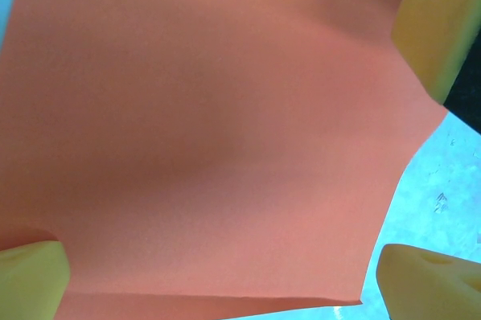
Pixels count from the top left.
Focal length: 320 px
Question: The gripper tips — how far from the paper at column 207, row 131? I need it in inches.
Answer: It's 1.6 in.

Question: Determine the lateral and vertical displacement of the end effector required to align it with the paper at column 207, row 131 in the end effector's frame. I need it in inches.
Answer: Shift 0.2 in left and 1.1 in up.

